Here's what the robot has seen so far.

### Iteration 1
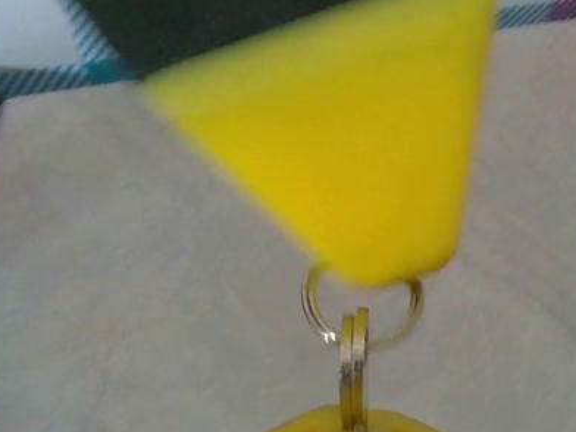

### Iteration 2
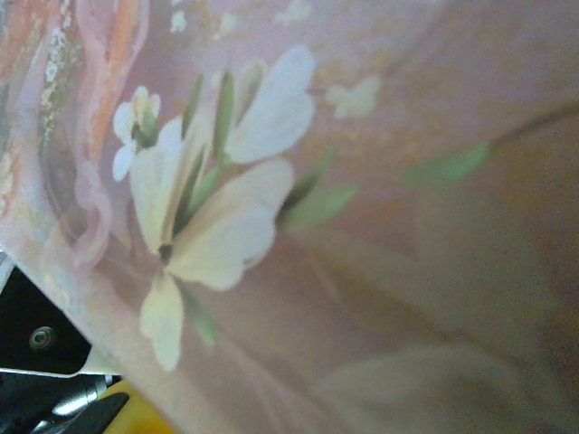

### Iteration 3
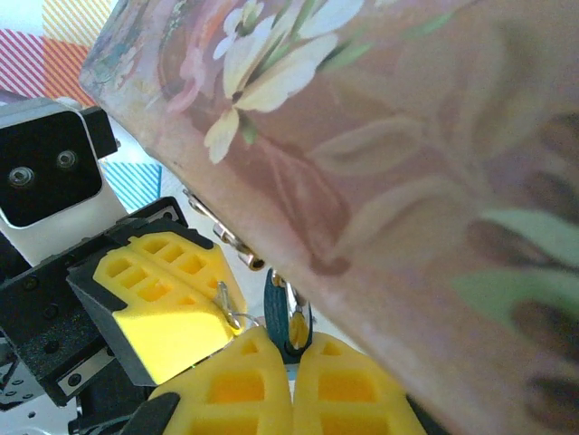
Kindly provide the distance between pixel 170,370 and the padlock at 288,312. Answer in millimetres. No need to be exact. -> 74
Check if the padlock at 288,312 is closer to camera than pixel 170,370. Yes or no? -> Yes
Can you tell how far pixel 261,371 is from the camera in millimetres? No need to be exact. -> 68
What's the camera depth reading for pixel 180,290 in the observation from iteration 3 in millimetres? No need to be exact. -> 134
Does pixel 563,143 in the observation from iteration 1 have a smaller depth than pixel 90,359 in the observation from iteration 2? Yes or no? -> No
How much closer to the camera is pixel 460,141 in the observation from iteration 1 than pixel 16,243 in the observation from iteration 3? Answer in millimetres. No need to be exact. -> 96
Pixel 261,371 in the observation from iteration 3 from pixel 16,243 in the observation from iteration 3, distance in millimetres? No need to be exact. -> 142
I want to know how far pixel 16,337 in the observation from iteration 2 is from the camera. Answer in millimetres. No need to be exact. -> 124
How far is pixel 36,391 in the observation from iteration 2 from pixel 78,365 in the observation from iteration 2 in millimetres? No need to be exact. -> 72
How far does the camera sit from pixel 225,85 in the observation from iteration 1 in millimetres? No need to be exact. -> 54
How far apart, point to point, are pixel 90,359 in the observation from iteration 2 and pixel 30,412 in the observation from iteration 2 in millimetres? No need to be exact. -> 78
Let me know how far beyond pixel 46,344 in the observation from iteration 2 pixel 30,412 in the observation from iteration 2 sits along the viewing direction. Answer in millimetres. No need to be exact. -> 51
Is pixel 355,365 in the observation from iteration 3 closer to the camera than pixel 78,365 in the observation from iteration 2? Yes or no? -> Yes
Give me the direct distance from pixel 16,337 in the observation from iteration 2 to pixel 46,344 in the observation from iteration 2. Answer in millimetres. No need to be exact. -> 10
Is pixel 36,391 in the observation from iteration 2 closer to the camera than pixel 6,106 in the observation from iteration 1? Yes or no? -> Yes
